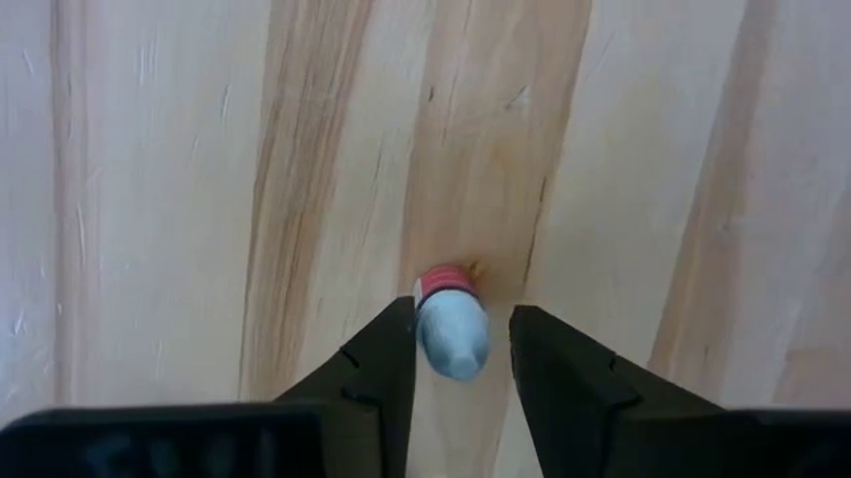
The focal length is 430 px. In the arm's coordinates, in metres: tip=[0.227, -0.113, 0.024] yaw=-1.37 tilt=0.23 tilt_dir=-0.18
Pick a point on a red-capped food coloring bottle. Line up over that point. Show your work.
Red-capped food coloring bottle: at (450, 312)
Where the gripper would land: (468, 318)
Gap right in the image ≈ -0.006 m
Gap up in the image ≈ 0.003 m
Image right, in the arm's axes = (cos(yaw), sin(yaw)) = (cos(-1.37), sin(-1.37)) = (0.199, -0.980)
Image up, in the arm's axes = (-sin(yaw), cos(yaw)) = (0.980, 0.199)
Move = gap right * image right + gap up * image up = -0.006 * (0.199, -0.980) + 0.003 * (0.980, 0.199) = (0.002, 0.006) m
New position = tip + move = (0.227, -0.113) + (0.002, 0.006) = (0.229, -0.107) m
Length of the move = sqrt(0.002^2 + 0.006^2) = 0.006 m
Already lined up (within 0.02 m)? 0.006 < 0.02, so yes
